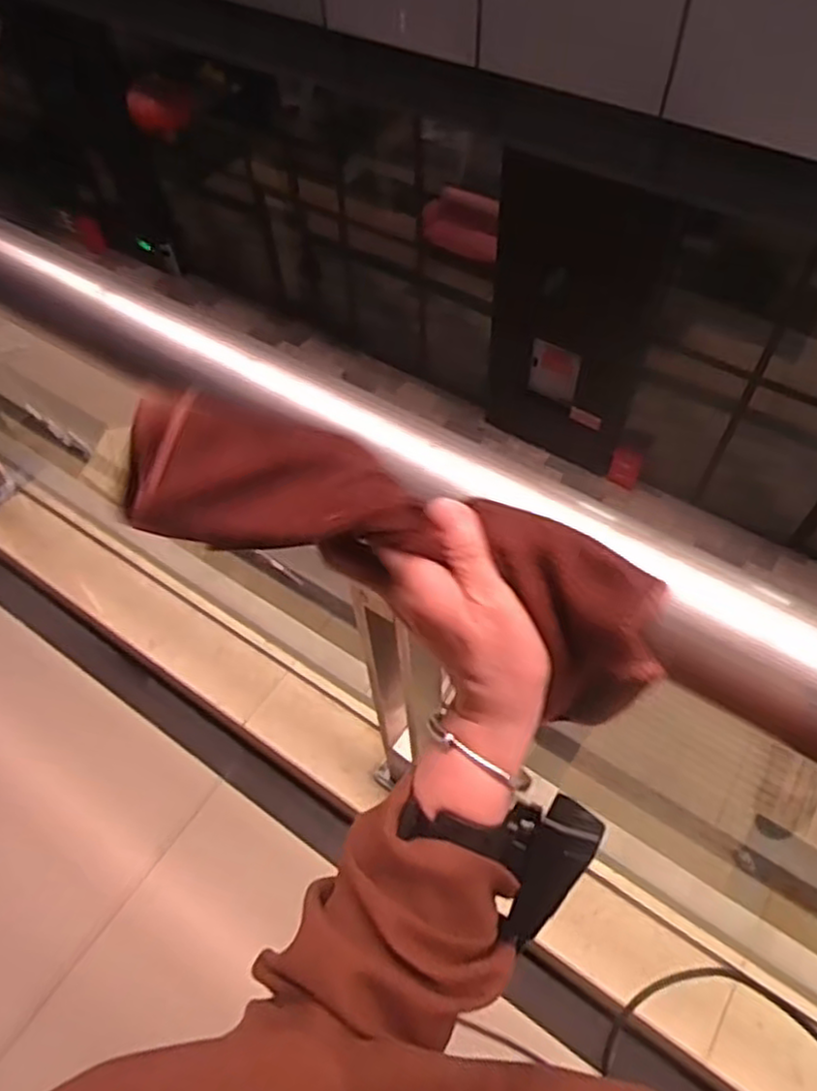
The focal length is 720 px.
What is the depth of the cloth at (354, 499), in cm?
35.0
